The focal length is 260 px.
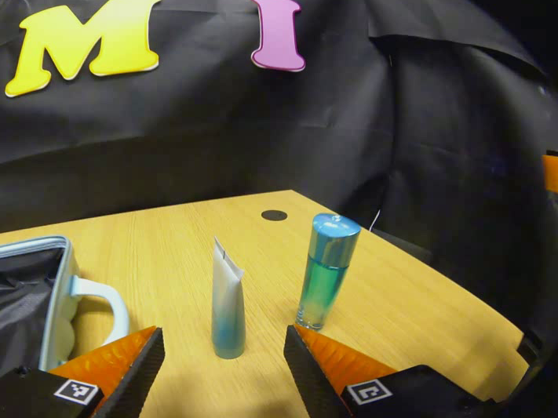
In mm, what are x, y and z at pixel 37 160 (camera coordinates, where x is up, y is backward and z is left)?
(128, -310, 467)

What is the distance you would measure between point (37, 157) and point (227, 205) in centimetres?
43.3

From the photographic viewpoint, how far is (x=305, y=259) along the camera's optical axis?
350 mm

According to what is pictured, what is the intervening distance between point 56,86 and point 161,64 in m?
0.225

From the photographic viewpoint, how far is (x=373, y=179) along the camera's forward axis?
2.408 feet

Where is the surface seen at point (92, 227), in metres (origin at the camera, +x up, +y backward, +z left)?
(-0.034, -0.383, 0.359)

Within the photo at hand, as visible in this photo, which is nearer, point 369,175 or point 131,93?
point 131,93

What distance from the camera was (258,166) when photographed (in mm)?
585

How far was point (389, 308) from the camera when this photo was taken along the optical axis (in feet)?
0.860

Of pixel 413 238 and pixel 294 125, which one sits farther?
pixel 413 238

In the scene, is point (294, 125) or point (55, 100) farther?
point (294, 125)

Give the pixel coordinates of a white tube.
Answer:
(226, 308)

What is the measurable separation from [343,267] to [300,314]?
78 millimetres

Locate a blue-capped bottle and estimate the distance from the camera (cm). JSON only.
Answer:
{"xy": [327, 270], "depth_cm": 18.0}

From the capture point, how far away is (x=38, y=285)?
0.186m

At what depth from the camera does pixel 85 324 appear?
6.82 inches

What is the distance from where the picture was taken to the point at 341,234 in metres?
0.166

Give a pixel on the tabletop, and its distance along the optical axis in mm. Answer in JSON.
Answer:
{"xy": [169, 247], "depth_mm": 345}

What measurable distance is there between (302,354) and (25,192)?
0.587 metres

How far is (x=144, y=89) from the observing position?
388mm
